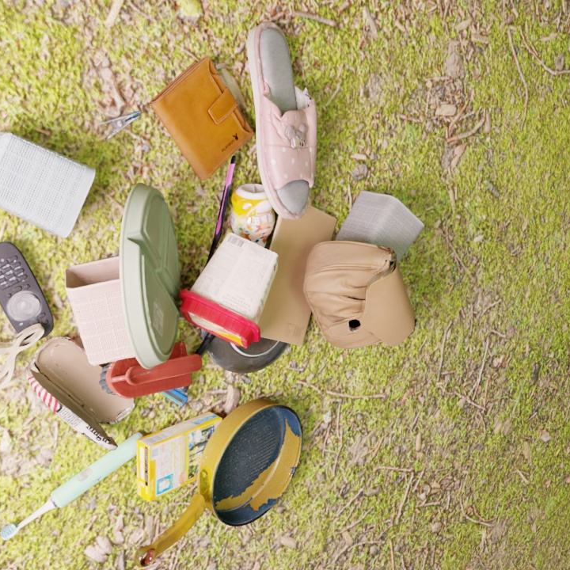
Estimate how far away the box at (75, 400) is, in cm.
93.5
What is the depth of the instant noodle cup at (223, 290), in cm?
98.6
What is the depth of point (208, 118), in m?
0.967
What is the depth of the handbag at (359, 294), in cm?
109.6
